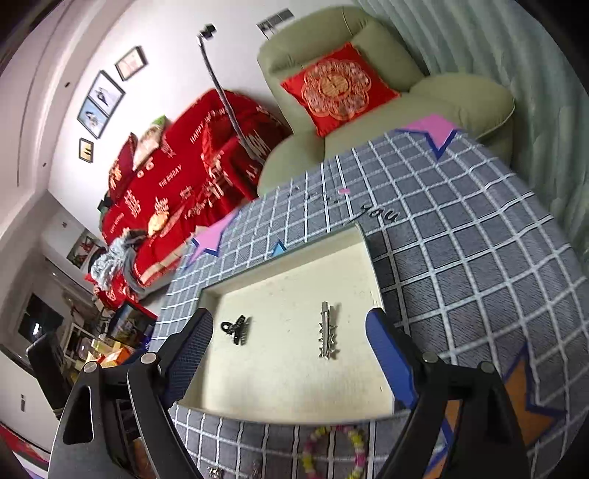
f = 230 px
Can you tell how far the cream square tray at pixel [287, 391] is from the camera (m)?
0.213 m
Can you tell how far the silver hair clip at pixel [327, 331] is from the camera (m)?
0.226 m
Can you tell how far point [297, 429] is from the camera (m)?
0.179 m
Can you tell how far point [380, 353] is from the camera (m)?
0.089 m
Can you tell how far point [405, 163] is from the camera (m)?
0.319 m
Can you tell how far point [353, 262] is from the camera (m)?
0.271 m
